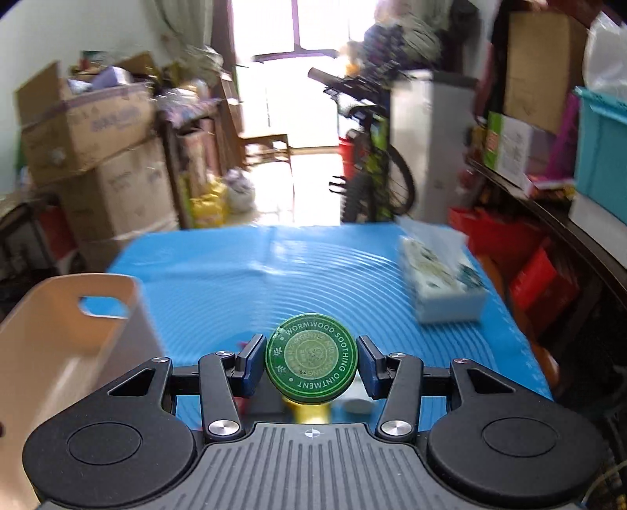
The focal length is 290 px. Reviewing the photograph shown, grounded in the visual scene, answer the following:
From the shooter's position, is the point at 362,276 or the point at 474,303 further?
the point at 362,276

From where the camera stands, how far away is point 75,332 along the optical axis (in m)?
0.294

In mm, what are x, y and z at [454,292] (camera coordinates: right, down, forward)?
(163, 18, 309)

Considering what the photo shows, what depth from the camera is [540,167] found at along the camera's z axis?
0.655m

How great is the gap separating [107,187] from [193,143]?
2.465 feet

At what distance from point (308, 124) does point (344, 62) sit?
79.5 cm

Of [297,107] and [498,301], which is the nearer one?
[498,301]

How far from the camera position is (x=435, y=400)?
0.254 meters

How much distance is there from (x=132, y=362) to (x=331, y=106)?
307.0cm

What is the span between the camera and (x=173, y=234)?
0.580 m

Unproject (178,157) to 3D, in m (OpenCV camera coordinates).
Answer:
(-0.628, -0.558, 1.192)

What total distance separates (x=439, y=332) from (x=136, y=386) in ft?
1.077

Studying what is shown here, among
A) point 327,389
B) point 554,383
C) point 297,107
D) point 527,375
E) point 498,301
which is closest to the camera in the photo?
point 327,389

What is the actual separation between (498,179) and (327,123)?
2.380m

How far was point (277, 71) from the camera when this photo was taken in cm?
239.4

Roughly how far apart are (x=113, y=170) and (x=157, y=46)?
124.2 centimetres

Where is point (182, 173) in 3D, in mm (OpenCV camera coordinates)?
(-634, -501, 1265)

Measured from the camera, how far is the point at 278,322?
14.17 inches

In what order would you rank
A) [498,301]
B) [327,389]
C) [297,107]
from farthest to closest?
1. [297,107]
2. [498,301]
3. [327,389]

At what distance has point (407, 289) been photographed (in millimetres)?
385

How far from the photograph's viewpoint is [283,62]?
2341 mm

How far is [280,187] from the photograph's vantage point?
81.62 inches
